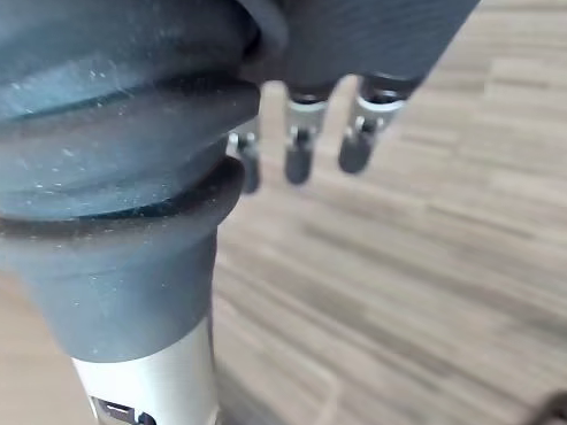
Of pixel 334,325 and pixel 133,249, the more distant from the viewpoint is pixel 334,325.
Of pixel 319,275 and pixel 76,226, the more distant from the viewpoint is pixel 319,275.
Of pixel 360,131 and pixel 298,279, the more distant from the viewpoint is pixel 298,279.
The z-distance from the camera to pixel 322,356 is 583 millimetres.
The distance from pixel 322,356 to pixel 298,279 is 136 millimetres.
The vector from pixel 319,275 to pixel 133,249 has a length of 597 millimetres.
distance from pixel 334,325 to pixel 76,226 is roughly 582 millimetres
